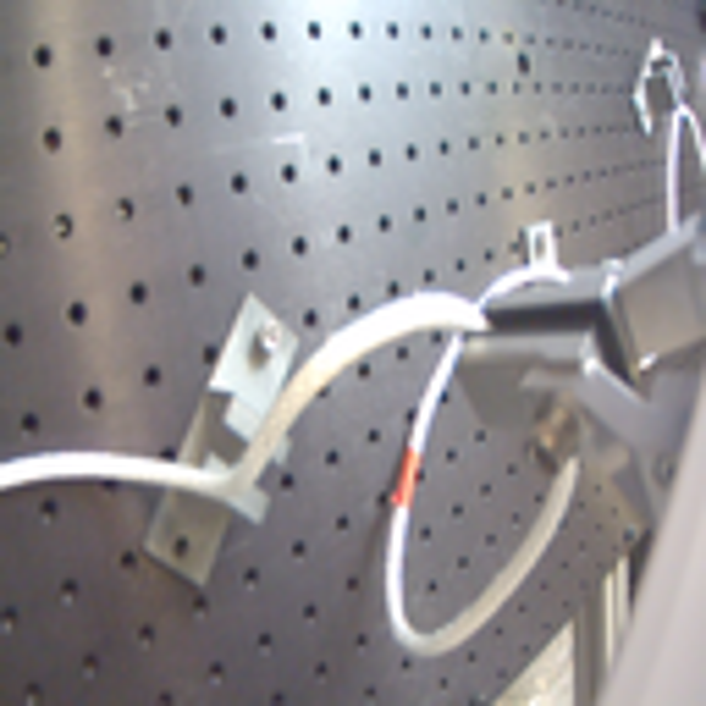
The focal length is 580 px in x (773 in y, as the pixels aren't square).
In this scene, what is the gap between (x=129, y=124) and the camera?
203mm

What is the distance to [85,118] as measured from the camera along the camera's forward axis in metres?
0.192

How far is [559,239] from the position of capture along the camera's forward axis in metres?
0.370

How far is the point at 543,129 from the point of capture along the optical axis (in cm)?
36.0

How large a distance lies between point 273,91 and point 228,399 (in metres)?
0.105

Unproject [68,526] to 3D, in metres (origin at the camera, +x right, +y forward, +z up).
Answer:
(-0.106, 0.192, -0.047)

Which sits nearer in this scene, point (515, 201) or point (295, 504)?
point (295, 504)

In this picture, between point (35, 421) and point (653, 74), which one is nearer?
point (35, 421)

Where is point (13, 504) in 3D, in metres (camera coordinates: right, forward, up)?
(-0.123, 0.180, -0.040)

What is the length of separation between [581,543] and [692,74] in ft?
1.374

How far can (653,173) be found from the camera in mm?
467

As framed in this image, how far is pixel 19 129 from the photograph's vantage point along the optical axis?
17.8 centimetres

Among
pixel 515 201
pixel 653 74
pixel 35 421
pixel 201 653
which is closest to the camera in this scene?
pixel 35 421

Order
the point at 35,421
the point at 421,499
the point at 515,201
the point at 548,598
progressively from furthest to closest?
1. the point at 548,598
2. the point at 515,201
3. the point at 421,499
4. the point at 35,421

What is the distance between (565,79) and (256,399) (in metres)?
0.285

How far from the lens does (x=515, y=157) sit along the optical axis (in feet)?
1.117

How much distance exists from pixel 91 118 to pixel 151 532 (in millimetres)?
120

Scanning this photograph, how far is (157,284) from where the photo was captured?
0.213 metres

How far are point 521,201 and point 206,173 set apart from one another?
20.2 cm

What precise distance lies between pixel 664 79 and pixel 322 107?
1.150ft

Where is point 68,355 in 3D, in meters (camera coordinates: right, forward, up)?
(-0.104, 0.192, 0.000)

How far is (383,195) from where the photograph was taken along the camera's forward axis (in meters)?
0.278
